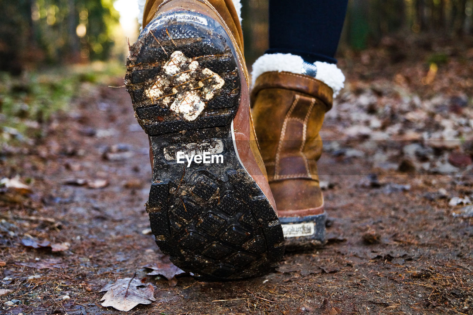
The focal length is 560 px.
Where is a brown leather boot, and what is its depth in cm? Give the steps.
Pixel: (293, 149)
Edges: (285, 73), (303, 246)
Apparent size = √((303 − 285)² + (246 − 73)²) = 174 px
Real size ≈ 18.3 cm
Depth = focal length × real size / apparent size = 560 × 18.3 / 174 = 58.9 cm
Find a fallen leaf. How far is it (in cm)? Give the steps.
Pixel: (127, 294)
Edges: (100, 299), (153, 291)
Apparent size = √((153 − 100)² + (299 − 291)²) = 54 px
Real size ≈ 4.8 cm
Depth = focal length × real size / apparent size = 560 × 4.8 / 54 = 49.8 cm
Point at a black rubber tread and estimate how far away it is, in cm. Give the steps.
Pixel: (201, 194)
Edges: (165, 16), (231, 279)
Apparent size = √((231 − 165)² + (279 − 16)²) = 271 px
Real size ≈ 23.0 cm
Depth = focal length × real size / apparent size = 560 × 23.0 / 271 = 47.5 cm
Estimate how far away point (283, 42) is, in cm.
59.8
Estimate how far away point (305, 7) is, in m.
0.58
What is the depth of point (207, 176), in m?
0.48
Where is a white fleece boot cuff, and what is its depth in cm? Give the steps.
Pixel: (296, 67)
Edges: (255, 62), (344, 78)
Apparent size = √((344 − 255)² + (78 − 62)²) = 90 px
Real size ≈ 9.4 cm
Depth = focal length × real size / apparent size = 560 × 9.4 / 90 = 58.5 cm
